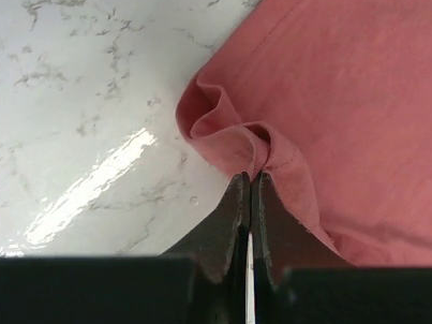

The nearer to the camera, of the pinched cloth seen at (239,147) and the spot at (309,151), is the pinched cloth seen at (239,147).
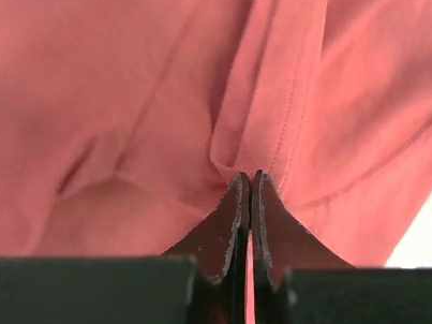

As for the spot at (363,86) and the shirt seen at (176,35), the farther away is the spot at (363,86).
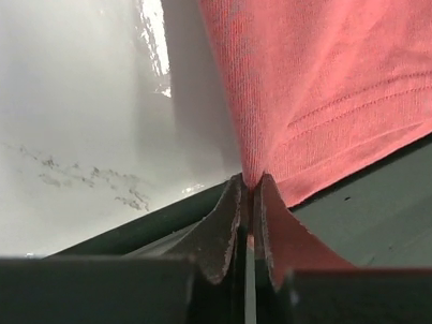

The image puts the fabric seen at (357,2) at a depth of 15 cm.
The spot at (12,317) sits 3 cm from the camera.
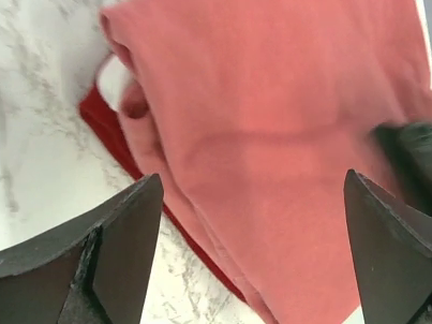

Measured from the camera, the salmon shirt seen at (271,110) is 25 cm away.
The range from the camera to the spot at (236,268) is 25 cm.
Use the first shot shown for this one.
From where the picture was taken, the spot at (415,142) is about 27 cm away.
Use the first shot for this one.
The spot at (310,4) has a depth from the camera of 21 cm.
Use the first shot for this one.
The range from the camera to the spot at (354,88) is 24 cm.
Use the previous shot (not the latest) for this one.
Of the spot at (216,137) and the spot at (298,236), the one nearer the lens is the spot at (298,236).
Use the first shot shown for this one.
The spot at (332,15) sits 22 cm from the camera.
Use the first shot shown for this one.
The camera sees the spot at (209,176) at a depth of 23 cm.
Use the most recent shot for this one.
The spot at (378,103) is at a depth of 30 cm.
